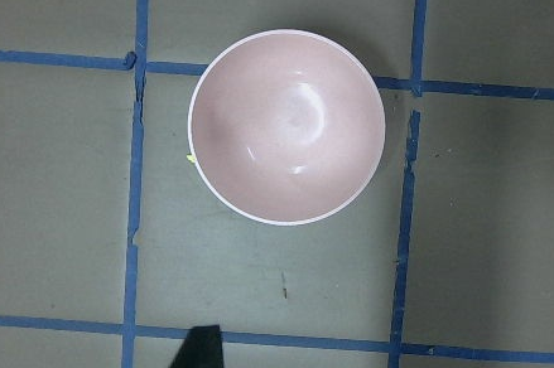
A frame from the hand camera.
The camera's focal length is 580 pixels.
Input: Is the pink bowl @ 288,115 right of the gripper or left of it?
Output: Hmm, left.
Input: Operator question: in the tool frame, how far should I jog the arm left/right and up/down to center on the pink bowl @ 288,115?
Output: Move 0.067 metres to the left and 0.033 metres up.
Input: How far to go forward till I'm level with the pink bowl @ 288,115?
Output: The pink bowl @ 288,115: 0.348 metres.
